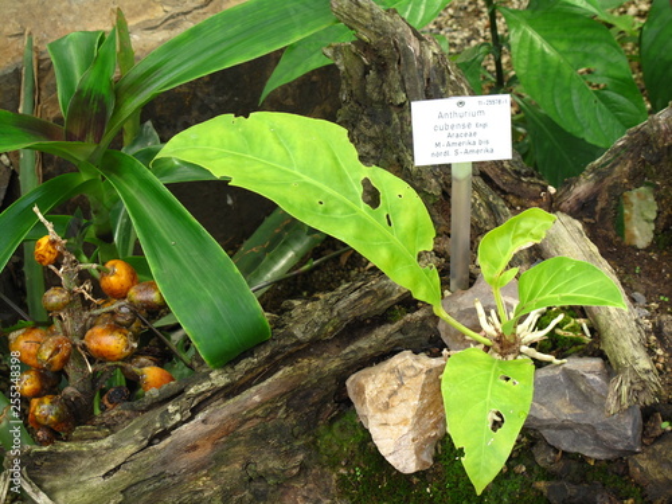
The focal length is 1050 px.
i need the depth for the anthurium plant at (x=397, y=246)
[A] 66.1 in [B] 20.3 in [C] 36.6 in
C
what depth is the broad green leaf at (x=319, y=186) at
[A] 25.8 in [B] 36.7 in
B
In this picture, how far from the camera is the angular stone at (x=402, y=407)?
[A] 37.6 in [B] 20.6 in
A
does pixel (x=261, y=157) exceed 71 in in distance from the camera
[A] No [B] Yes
A
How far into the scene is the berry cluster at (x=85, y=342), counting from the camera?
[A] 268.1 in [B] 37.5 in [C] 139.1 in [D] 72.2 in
B
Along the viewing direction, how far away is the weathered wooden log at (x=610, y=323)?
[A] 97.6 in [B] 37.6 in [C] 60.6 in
B
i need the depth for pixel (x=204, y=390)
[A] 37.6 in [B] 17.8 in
A
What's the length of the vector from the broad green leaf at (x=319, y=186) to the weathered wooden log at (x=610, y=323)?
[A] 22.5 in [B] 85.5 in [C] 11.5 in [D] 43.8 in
C
